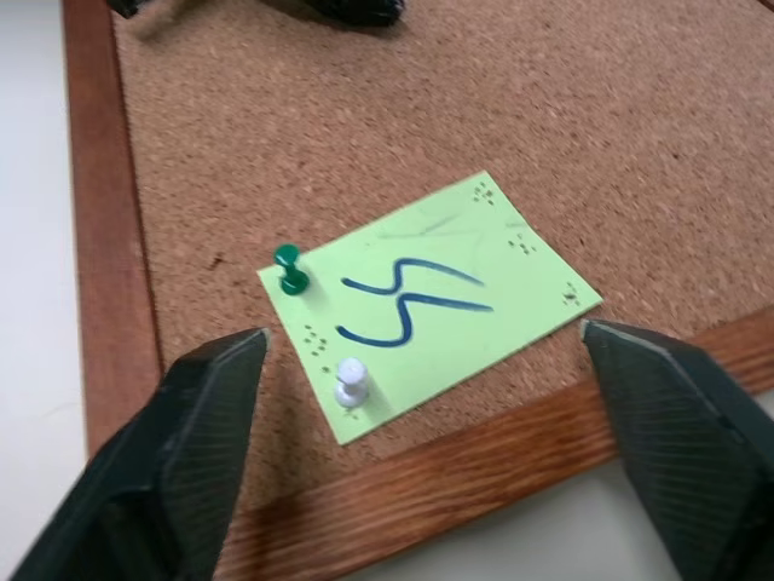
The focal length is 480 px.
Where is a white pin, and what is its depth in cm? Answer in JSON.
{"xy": [351, 393], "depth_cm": 11.1}
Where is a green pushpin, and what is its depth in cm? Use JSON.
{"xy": [294, 283], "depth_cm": 12.5}
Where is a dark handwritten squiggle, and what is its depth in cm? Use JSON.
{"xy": [409, 297], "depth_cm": 12.7}
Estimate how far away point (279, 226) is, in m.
0.14
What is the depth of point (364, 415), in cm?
11.1
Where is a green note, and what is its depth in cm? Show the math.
Location: (448, 285)
Endpoints: (300, 358), (539, 238)
Apparent size = sqrt((539 - 300)^2 + (358 - 238)^2) = 267 px
Real size ≈ 7.5 cm
Depth = focal length * real size / apparent size = 480 * 7.5 / 267 = 13.5 cm
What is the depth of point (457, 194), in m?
0.14
